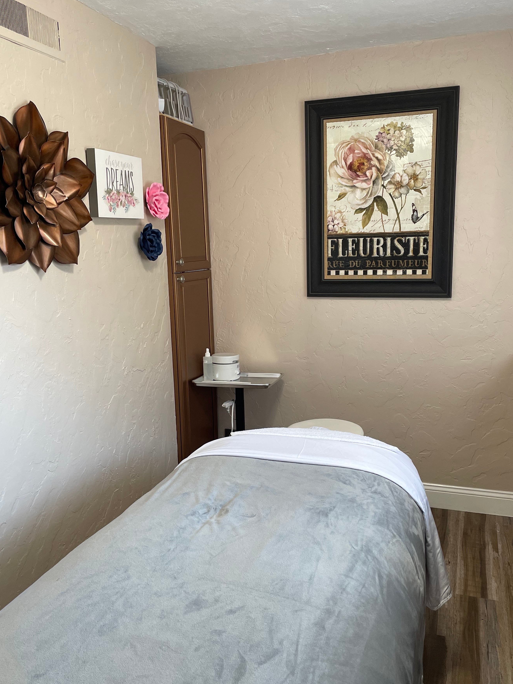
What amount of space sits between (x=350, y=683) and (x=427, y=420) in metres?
2.28

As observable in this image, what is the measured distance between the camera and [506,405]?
123 inches

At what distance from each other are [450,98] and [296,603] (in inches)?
103

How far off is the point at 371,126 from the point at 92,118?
145 centimetres

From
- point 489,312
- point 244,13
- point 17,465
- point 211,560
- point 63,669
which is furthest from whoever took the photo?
point 489,312

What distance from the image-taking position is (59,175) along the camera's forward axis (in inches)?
90.1

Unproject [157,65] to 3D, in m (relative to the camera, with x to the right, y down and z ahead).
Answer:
(-0.55, -1.54, 3.33)

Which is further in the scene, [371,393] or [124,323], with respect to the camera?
[371,393]

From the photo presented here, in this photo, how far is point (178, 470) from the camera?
83.6 inches

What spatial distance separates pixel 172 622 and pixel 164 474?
1.92m

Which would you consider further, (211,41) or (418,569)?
(211,41)

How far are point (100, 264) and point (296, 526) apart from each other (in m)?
1.51

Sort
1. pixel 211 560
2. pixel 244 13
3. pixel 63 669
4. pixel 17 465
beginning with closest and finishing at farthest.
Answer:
pixel 63 669 < pixel 211 560 < pixel 17 465 < pixel 244 13

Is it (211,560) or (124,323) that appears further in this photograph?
(124,323)

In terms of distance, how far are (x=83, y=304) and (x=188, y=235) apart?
98cm

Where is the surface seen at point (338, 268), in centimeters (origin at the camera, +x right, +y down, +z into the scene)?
(46, -41, 333)

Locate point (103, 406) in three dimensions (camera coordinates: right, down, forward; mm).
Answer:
(-687, 291, 2664)

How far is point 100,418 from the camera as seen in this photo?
8.70 ft

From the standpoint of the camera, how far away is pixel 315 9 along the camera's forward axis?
2599mm

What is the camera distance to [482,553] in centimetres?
278

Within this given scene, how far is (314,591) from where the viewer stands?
1.37 metres

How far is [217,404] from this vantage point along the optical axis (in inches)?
147

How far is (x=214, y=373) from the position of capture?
3331 mm
